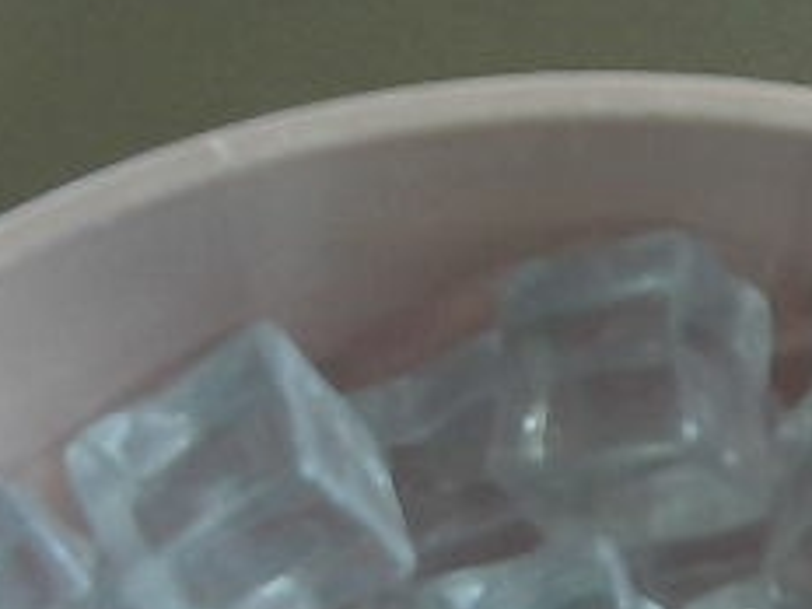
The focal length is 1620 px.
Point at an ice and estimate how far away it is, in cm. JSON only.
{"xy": [239, 502], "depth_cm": 15.3}
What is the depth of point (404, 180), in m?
0.13
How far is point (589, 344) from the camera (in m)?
0.15
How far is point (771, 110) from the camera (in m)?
0.12
